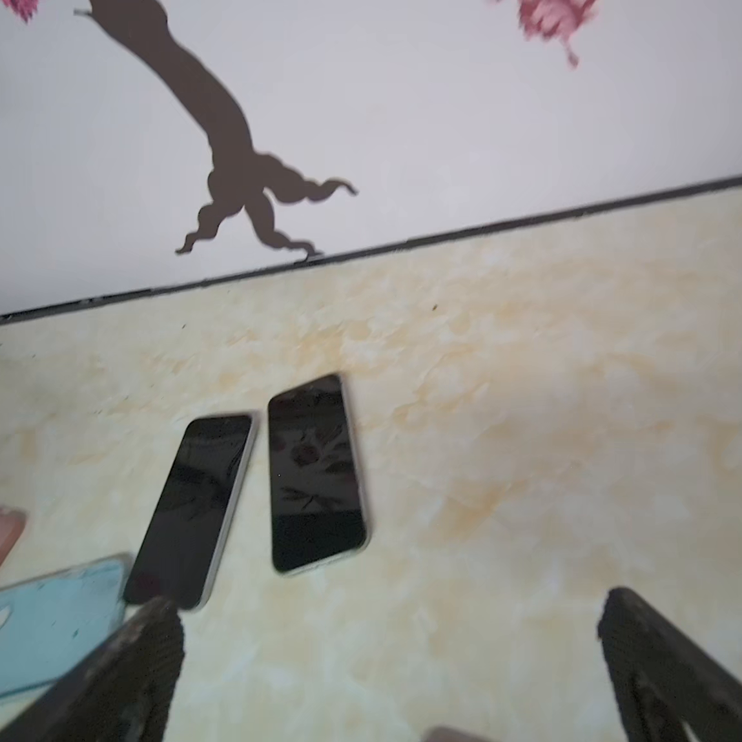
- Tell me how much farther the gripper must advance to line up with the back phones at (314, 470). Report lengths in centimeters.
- 20.2 cm
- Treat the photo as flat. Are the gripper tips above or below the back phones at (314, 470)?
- below
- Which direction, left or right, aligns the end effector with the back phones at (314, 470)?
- left
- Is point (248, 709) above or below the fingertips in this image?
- below
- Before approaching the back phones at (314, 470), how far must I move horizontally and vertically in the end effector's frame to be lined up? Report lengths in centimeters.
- left: 5.4 cm, down: 12.6 cm
